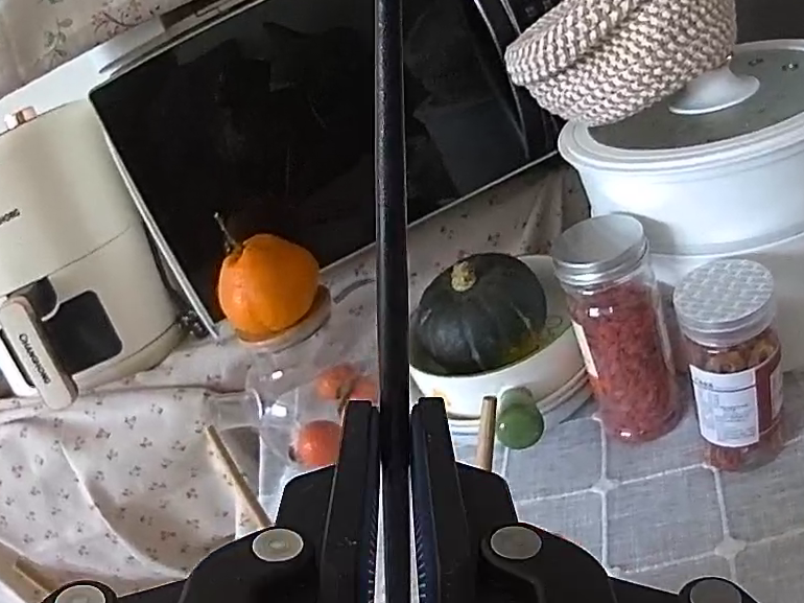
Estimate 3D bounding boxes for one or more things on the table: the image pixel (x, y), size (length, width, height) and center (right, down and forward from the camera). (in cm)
- glass jar: [725, 308]; [5.9, 4.7, 11.5]; [19.1, 4.7, 33.2] cm

